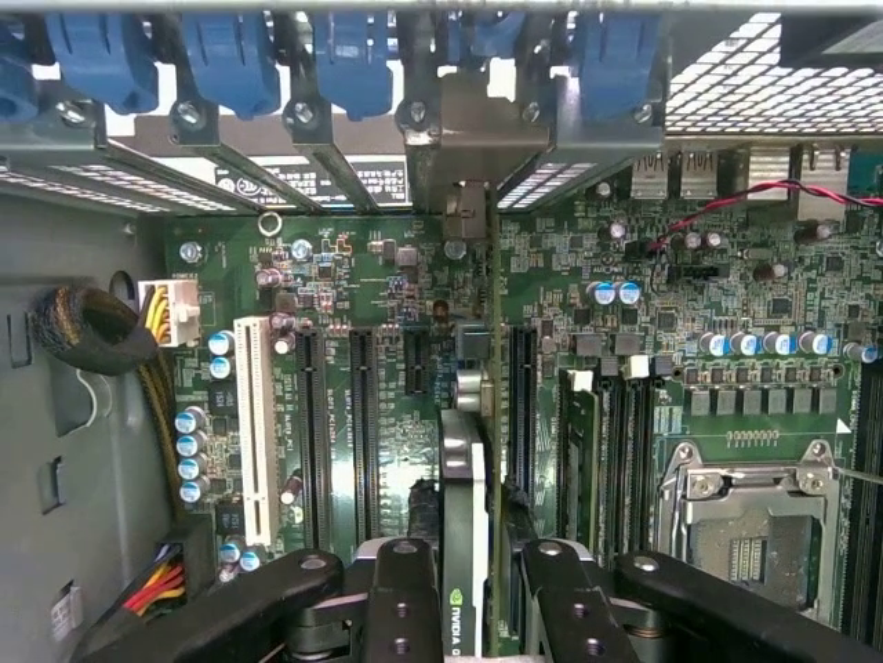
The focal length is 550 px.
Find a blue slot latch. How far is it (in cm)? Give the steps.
Pixel: (222, 62)
Edges: (193, 71), (272, 53)
Span in the image = sqrt((272 - 193)**2 + (71 - 53)**2) = 81 px
Physical span ~ 1.2 cm
Depth = focal length * physical span / span in the image = 550 * 1.2 / 81 = 8.1 cm
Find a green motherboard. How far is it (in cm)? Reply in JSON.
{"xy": [360, 359], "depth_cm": 21.0}
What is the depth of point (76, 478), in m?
0.163
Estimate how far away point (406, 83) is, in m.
0.095
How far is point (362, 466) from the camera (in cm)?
21.5
